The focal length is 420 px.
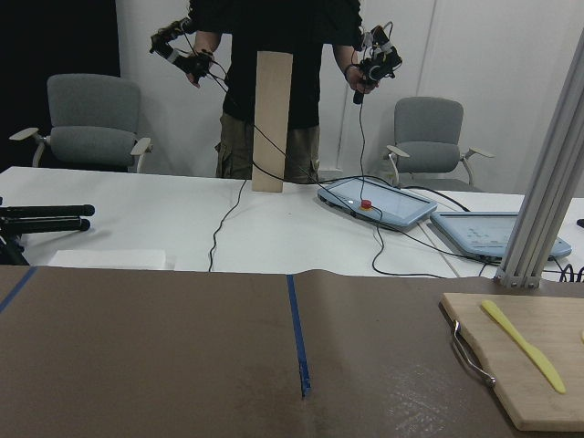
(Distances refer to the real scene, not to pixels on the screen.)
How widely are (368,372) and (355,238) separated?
56.3cm

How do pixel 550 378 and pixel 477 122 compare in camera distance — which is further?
pixel 477 122

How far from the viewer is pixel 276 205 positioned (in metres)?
1.20

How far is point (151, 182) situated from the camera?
1.26 meters

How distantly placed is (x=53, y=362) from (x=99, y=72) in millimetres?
2025

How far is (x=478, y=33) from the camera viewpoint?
2.40 meters

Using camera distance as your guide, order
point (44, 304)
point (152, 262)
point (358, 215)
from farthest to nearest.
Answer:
point (358, 215) → point (152, 262) → point (44, 304)

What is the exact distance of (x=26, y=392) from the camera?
1.493ft

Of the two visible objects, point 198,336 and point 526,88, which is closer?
point 198,336

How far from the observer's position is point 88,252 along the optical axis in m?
0.85

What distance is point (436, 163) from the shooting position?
245.4 centimetres

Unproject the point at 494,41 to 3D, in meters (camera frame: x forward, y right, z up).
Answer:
(2.433, 1.159, 1.035)

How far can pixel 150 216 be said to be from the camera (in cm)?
107.0

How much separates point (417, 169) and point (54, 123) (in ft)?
6.36

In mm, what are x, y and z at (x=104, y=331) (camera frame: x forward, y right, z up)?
(548, -243, -143)

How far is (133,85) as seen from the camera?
2.05m

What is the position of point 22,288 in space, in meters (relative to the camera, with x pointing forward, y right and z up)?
(0.610, -0.389, -0.097)

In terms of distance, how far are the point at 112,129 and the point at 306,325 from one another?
6.142ft

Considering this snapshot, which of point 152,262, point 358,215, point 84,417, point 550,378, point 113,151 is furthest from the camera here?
point 113,151

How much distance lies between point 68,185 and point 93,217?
230 mm

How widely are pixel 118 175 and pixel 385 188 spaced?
0.82 meters

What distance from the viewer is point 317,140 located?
1639 millimetres
